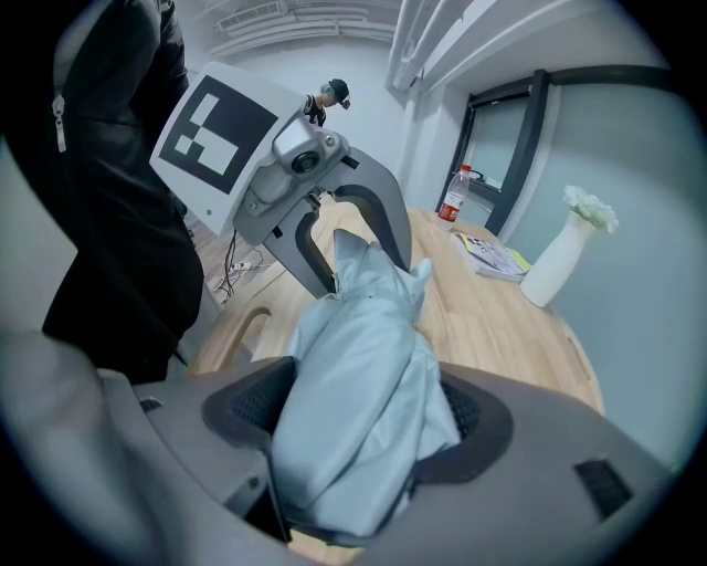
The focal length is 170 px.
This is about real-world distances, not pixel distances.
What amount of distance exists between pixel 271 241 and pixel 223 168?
0.206 ft

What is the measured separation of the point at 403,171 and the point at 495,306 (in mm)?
2147

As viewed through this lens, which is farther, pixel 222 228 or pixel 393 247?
pixel 393 247

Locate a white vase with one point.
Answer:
[565,250]

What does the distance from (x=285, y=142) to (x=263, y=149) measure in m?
0.01

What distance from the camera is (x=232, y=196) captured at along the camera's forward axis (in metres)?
0.08

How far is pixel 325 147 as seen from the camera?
0.305ft

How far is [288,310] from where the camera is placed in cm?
20.9

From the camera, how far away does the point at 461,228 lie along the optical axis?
20.85 inches

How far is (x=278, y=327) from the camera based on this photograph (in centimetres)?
18.7

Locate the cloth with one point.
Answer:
(358,376)

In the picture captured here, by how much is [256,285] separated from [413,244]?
1.125 feet

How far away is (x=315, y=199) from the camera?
0.417 ft

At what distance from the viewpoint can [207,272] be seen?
3.712 ft

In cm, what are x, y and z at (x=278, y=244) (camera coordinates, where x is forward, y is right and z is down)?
(12.3, -6.0, -2.7)

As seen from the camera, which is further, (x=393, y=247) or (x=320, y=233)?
(x=320, y=233)

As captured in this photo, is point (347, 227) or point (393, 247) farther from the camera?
point (347, 227)

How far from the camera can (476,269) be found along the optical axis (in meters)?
0.32

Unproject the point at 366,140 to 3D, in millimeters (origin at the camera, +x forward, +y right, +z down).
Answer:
(1780, 156, -1788)
